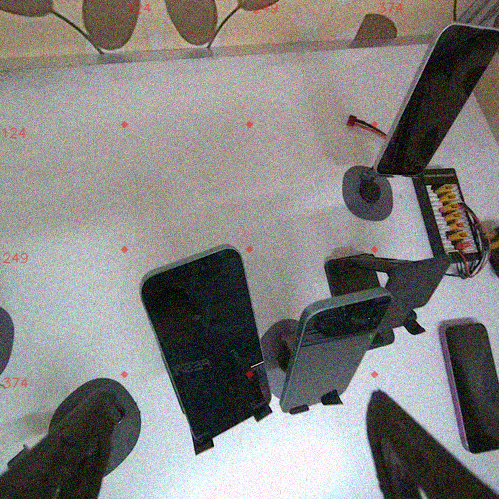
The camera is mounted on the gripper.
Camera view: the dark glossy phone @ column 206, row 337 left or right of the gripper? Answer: Left
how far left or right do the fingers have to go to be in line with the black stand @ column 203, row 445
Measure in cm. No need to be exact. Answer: Left by 3 cm
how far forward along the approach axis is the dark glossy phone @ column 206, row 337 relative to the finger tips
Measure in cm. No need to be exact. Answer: 9 cm
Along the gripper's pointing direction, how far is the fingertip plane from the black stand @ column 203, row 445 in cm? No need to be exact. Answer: 8 cm
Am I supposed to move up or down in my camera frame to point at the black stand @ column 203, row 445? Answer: Down
